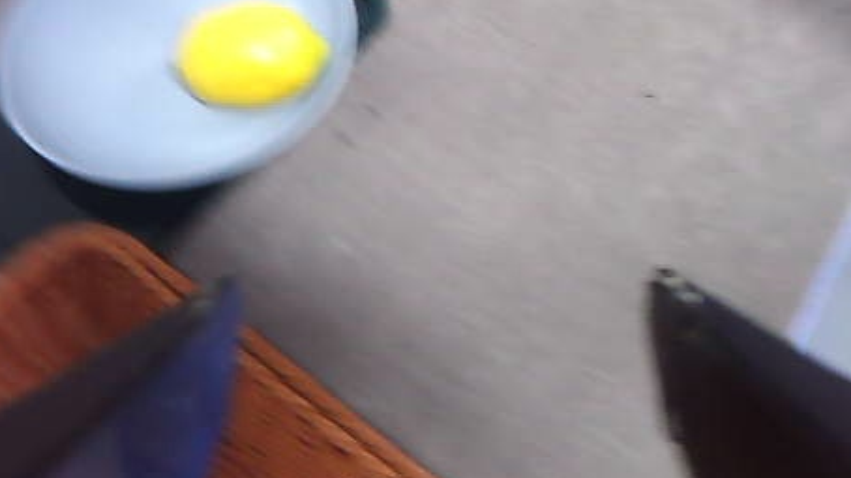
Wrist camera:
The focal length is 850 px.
Along the direction of approach, how far does the wicker basket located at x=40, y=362 lie ahead of the tips? (Unit: centimeters) Return JSON.
Answer: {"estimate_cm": 21.7}
For alignment with the plate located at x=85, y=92, is a left correction of the hand required? Return JSON.
Answer: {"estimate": true}
Would the hand remain short of the lemon following a 10 centimeters forward move along its axis? Return JSON.
Answer: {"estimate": true}
Tool tip moves 56 centimeters along its heading. Still short of the plate afterwards? Return JSON.
Answer: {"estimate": false}
Which horizontal and vertical shift centers the end effector on the wicker basket? (Unit: centimeters) Return JSON. Count left and up as positive.
Answer: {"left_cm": 18.7, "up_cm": -16.8}
